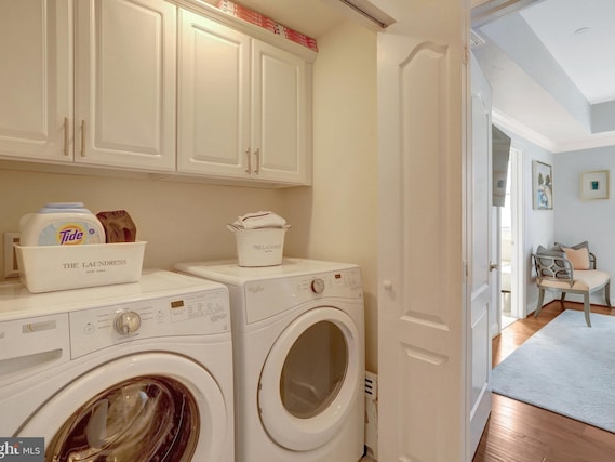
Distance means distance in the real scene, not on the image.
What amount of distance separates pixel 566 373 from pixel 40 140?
3.47 metres

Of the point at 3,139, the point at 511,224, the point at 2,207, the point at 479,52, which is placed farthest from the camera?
the point at 511,224

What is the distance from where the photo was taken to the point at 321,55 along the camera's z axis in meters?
1.94

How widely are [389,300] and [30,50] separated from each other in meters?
1.62

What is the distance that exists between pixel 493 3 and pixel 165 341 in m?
1.83

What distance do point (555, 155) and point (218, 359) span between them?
552 cm

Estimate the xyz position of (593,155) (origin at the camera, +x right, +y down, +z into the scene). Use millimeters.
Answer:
(3947, -1041, 4352)

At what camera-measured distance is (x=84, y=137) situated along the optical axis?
1.25 meters

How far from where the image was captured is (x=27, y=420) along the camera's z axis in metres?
0.76

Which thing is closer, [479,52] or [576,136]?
[479,52]

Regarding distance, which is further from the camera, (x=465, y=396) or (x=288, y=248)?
(x=288, y=248)

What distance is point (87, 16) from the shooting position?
124 cm

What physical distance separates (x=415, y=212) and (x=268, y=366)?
0.83m

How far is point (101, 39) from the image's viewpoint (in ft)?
4.17

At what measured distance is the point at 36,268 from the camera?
40.4 inches

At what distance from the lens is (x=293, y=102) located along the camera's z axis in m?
1.88

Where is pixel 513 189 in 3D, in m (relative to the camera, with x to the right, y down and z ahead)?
(2.45, -0.49, 3.76)

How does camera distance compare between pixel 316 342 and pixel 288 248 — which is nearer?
pixel 316 342

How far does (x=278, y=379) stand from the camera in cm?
123

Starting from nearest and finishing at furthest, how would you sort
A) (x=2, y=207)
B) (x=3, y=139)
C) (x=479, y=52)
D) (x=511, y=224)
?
(x=3, y=139), (x=2, y=207), (x=479, y=52), (x=511, y=224)

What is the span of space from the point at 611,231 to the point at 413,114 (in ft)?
15.5

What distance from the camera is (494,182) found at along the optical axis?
98.6 inches

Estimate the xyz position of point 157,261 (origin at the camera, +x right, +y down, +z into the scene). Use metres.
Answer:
(-0.79, 0.16, 1.72)
